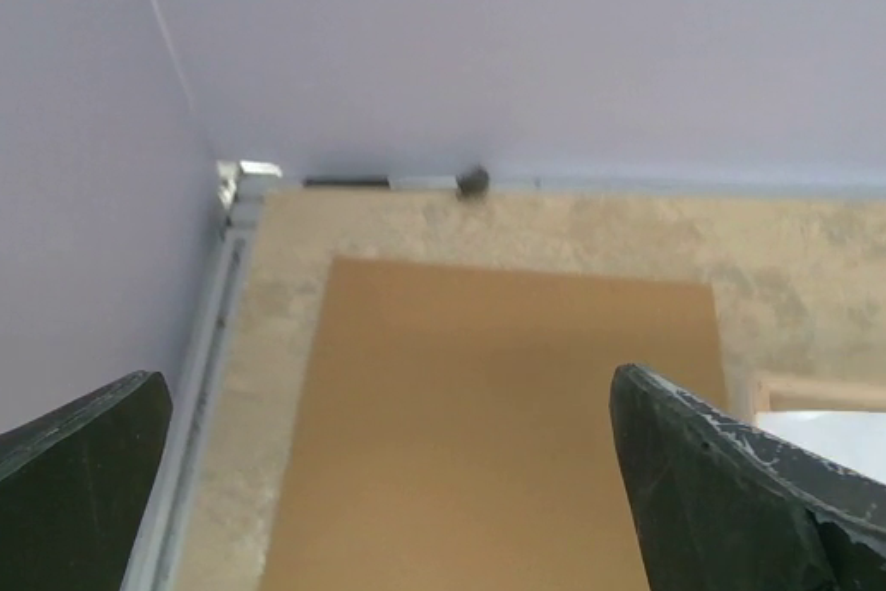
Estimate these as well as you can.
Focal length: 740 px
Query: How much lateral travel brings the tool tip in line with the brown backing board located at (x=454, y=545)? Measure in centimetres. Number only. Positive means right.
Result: 2.6
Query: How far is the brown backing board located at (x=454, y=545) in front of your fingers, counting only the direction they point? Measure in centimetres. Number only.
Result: 10.1
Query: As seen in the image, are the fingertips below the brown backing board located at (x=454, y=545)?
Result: no
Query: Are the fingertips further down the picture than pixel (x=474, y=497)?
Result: no
